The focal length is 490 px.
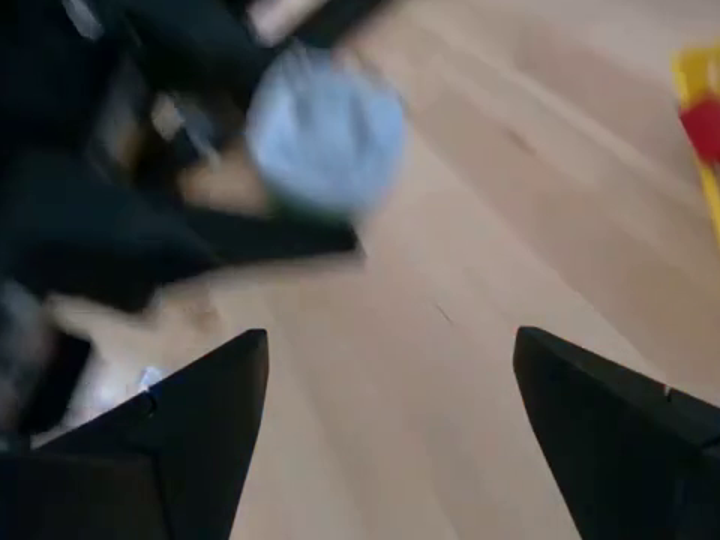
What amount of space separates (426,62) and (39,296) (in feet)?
1.35

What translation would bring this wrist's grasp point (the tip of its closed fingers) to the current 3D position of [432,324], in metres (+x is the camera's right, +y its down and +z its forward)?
(0.040, 0.019, 0.222)

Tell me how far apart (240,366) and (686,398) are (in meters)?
0.07

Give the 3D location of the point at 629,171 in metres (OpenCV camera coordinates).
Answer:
(0.175, -0.064, 0.317)

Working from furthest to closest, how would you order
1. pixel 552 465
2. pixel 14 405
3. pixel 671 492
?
pixel 14 405 > pixel 552 465 > pixel 671 492

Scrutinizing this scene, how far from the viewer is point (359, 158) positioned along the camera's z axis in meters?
0.10

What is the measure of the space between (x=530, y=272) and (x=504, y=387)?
0.08 meters

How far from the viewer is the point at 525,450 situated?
27.3 cm

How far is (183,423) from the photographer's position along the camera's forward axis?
0.07 m

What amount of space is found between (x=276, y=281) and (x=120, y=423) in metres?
0.35

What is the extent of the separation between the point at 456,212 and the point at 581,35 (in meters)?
0.18

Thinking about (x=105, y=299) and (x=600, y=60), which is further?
(x=600, y=60)

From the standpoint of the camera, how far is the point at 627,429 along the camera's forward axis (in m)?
0.07

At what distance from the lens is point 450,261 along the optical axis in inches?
13.69

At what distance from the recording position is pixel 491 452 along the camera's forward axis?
280mm

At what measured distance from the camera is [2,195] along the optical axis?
121 mm

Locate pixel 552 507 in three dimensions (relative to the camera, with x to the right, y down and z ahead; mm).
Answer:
(101, 124, 255)

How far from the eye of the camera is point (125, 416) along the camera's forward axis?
0.215 ft

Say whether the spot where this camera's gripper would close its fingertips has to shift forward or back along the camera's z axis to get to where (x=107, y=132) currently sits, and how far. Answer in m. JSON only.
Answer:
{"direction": "forward", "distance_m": 0.028}

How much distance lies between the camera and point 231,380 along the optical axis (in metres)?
0.08

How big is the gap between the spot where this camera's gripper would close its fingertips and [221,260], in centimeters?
4.9

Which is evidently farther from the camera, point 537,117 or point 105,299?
point 537,117

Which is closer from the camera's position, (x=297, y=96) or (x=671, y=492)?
(x=671, y=492)

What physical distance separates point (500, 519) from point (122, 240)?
0.24 meters

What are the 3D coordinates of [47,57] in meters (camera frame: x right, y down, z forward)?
(-0.083, -0.057, 0.127)

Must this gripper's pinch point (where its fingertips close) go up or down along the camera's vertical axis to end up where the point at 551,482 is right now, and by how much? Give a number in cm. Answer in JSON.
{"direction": "down", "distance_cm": 9.5}

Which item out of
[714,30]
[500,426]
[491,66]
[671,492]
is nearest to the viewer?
[671,492]
